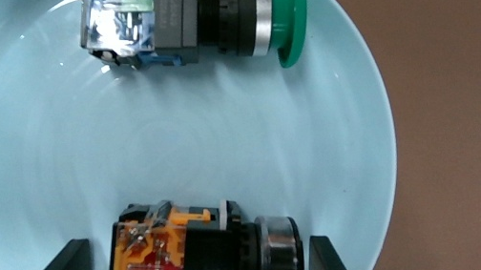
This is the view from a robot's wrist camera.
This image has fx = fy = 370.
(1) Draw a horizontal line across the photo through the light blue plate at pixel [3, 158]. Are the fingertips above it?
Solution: No.
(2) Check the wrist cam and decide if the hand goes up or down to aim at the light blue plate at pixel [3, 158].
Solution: In the camera picture, the jaws need to travel toward the light blue plate at pixel [3, 158] by going up.
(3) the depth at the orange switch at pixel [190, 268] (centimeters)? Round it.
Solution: The estimated depth of the orange switch at pixel [190, 268] from the camera is 13 cm.
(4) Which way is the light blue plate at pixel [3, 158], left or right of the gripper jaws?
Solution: Aligning the TCP with the light blue plate at pixel [3, 158] requires a shift to the left.
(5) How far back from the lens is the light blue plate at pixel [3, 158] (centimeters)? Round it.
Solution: Measured from the camera, the light blue plate at pixel [3, 158] is 15 cm away.
